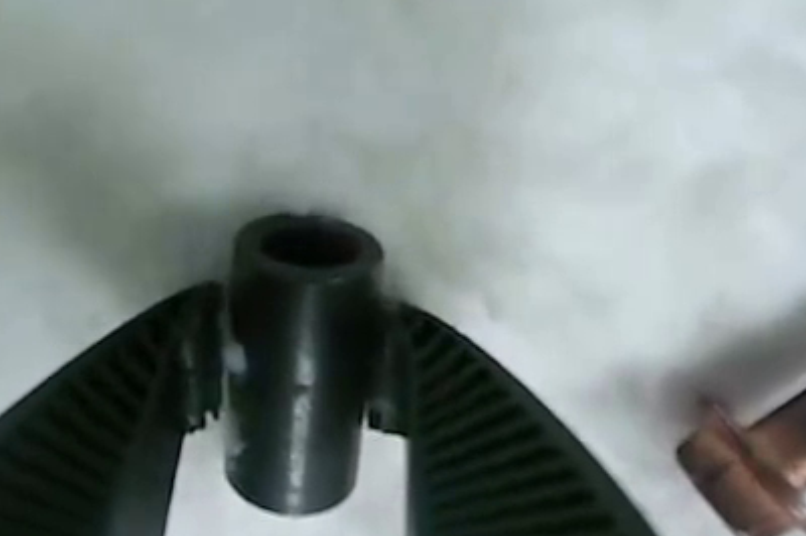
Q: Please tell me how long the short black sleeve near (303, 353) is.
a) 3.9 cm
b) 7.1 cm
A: a
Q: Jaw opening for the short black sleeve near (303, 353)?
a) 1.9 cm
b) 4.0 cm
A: a
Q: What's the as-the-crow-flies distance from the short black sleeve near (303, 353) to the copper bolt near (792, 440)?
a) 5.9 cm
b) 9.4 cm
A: a
